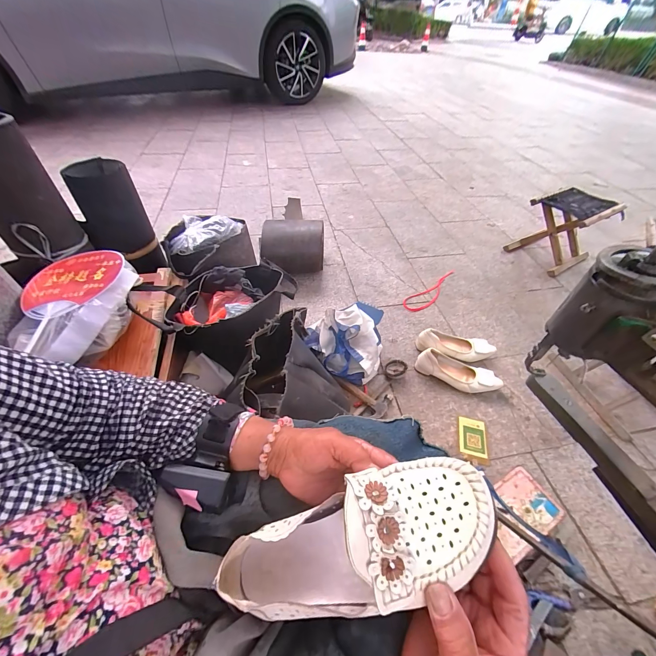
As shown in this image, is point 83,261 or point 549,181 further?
point 549,181

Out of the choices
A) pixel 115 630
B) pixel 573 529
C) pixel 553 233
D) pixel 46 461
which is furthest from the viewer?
pixel 553 233

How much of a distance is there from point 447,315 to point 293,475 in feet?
3.027

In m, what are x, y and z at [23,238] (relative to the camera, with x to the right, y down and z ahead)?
(-0.699, -0.206, 0.673)

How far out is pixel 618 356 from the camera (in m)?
0.256

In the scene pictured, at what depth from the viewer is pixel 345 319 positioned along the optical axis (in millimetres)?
862

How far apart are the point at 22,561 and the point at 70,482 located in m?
0.057

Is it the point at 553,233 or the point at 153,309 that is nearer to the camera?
the point at 153,309

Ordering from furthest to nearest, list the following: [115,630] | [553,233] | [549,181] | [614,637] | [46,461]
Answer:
[549,181] > [553,233] > [614,637] > [46,461] > [115,630]

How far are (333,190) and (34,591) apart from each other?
1891 mm

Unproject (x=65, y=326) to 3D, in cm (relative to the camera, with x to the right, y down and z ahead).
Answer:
(-50.4, -0.3, 56.3)

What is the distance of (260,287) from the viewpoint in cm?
89.3

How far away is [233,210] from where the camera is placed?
5.027ft

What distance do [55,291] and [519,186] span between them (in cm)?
221.8

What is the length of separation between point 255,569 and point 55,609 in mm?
144

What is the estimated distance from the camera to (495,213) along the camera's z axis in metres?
1.513

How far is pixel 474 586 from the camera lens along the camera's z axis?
0.231m

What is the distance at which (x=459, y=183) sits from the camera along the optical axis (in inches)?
69.34

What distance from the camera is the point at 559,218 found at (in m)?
1.408

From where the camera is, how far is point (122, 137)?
2.127 metres

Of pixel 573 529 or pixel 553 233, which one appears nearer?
pixel 573 529

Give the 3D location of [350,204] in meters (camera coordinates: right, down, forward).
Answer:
(0.125, -0.687, 1.632)

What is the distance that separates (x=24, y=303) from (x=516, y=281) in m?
1.512
